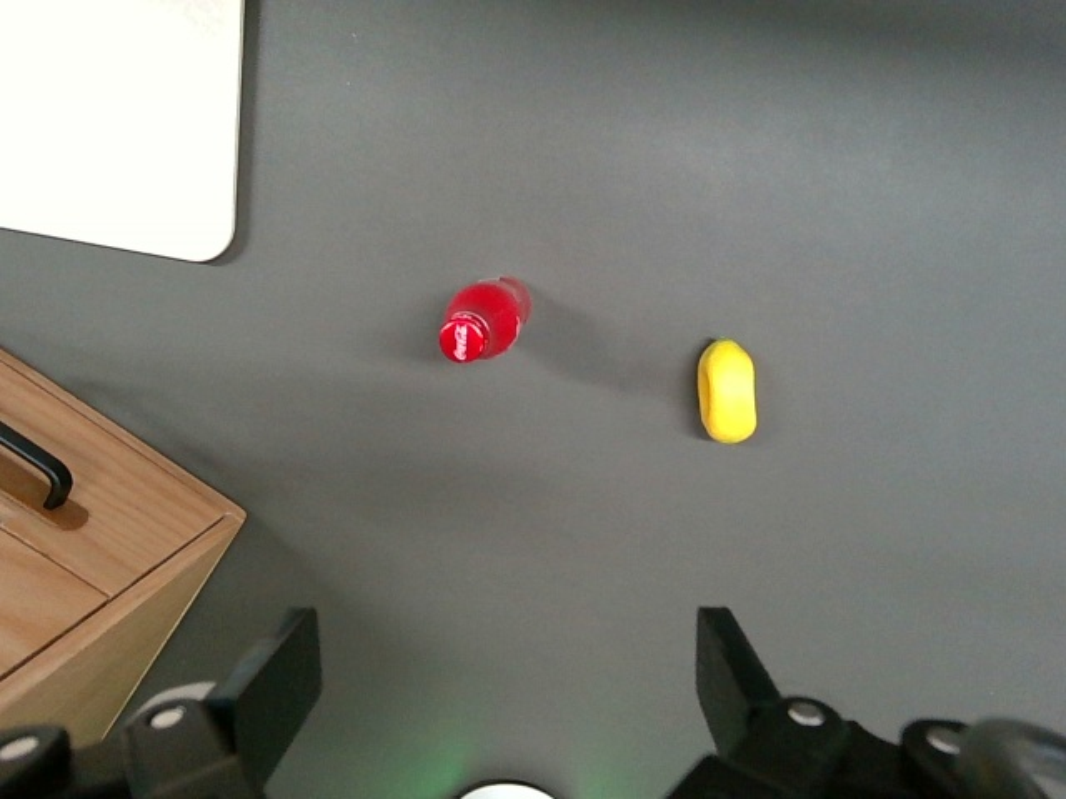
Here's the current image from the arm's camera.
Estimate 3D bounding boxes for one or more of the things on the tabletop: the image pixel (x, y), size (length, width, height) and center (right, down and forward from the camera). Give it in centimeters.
- red bottle: [485, 318]; [4.4, 3.9, 18.3]; [-2.4, -6.4, 45.4] cm
- yellow toy: [725, 370]; [7.8, 4.1, 4.8]; [15.7, -0.8, 52.6] cm

